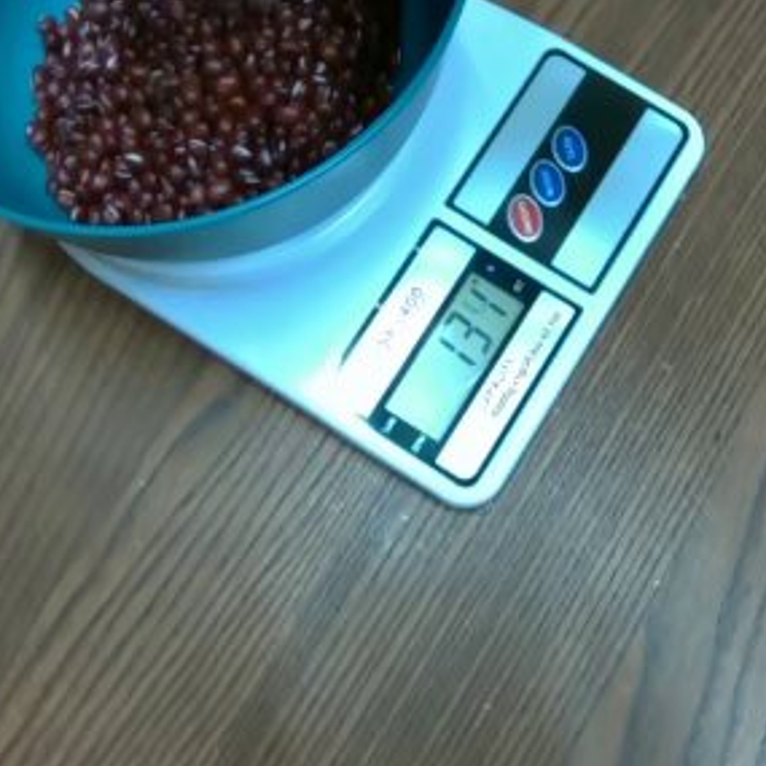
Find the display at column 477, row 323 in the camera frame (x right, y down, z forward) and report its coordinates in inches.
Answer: 1.1, -0.4, 10.9
